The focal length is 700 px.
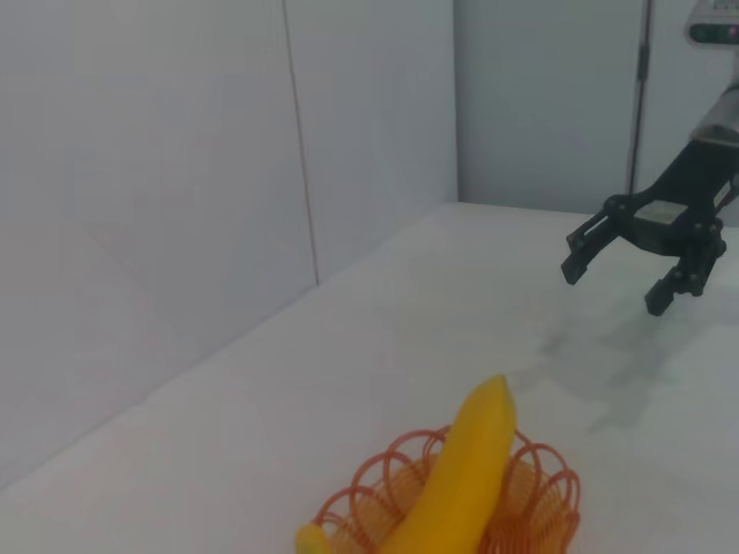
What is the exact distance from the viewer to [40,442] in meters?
0.512

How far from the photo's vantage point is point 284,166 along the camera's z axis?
27.29 inches

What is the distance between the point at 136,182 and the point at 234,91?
0.133m

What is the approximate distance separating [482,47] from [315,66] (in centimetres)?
37.7

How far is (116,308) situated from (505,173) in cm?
66.8

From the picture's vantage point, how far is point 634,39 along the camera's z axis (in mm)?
894

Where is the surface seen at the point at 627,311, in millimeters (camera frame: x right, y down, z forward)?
(257, 30, 686)

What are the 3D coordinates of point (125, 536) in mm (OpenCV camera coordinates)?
(-149, 162, 448)

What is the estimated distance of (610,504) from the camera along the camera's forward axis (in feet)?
1.475

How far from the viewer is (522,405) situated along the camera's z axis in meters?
0.549

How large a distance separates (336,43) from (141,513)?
500mm

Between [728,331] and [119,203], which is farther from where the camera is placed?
[728,331]

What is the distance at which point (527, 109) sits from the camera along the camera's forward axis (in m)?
0.997

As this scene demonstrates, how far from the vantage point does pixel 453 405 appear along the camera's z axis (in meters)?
0.553

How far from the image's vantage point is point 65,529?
0.457 metres

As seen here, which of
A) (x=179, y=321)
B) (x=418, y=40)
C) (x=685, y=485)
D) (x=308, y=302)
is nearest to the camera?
(x=685, y=485)

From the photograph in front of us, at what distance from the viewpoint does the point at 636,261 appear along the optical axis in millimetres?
802

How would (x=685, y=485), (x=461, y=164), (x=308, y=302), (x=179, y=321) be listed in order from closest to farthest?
(x=685, y=485)
(x=179, y=321)
(x=308, y=302)
(x=461, y=164)

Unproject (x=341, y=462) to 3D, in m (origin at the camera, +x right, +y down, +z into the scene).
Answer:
(-0.015, 0.129, 0.498)

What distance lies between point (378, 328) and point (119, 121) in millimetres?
299

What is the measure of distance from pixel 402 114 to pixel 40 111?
1.640ft

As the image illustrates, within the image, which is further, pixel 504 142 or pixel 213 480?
pixel 504 142

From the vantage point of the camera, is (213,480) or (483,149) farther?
(483,149)
